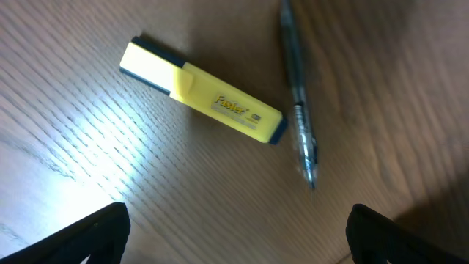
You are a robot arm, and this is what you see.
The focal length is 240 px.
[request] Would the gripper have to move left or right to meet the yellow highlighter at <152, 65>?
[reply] Left.
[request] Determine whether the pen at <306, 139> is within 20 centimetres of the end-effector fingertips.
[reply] Yep.
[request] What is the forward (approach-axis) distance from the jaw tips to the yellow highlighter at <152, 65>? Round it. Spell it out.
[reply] Eight centimetres.
